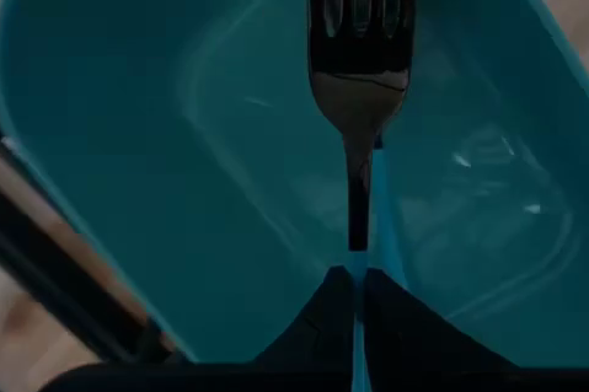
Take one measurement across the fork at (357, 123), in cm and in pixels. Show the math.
Physical size ≈ 5.3 cm
Opposite edges: (353, 251), (361, 30)
Size in pixels = √((361 - 353)² + (251 - 30)²) = 221 px
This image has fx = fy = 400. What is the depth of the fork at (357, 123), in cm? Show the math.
Depth = focal length · physical size / size in pixels = 400 · 5.3 / 221 = 9.6 cm
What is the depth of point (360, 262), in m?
0.10
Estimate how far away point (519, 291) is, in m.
0.18
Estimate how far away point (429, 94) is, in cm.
16.5
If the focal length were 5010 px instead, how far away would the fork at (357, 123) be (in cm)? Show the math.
Depth = focal length · physical size / size in pixels = 5010 · 5.3 / 221 = 120.1 cm
